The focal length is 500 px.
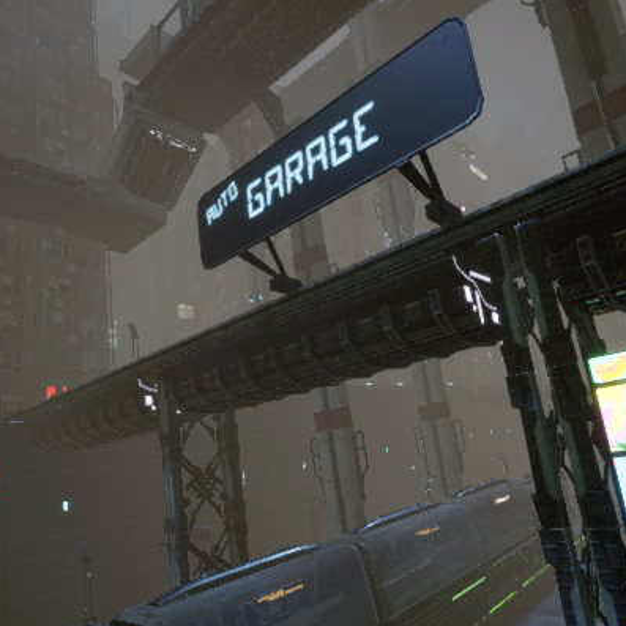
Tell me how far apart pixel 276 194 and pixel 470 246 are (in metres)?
4.51

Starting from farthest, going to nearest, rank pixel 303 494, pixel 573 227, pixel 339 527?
1. pixel 303 494
2. pixel 339 527
3. pixel 573 227

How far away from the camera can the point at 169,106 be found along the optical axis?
3110cm

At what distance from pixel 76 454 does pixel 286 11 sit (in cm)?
2519

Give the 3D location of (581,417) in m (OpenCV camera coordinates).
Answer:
(5.02, 1.96, 9.08)

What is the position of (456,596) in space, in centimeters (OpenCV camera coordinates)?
(600, 1185, 2013)

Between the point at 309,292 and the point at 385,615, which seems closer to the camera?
the point at 309,292

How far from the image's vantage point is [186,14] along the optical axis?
28.1m

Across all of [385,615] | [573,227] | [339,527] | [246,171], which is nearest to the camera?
[573,227]

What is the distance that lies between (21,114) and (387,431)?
42852 mm

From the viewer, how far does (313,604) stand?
1545 cm

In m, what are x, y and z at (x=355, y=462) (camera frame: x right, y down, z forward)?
(2.18, 7.57, 24.91)

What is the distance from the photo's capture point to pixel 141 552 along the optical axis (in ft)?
95.6

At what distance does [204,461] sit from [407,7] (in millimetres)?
38136

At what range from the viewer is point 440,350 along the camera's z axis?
1254cm

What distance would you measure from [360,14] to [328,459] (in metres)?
35.9

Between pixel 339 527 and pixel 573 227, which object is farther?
pixel 339 527

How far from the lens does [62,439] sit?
24492 millimetres

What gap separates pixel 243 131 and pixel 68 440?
36.6m

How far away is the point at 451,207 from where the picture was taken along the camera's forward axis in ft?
32.0

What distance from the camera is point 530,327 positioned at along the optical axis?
1124 centimetres

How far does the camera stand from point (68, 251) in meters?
42.1

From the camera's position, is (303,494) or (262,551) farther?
(303,494)
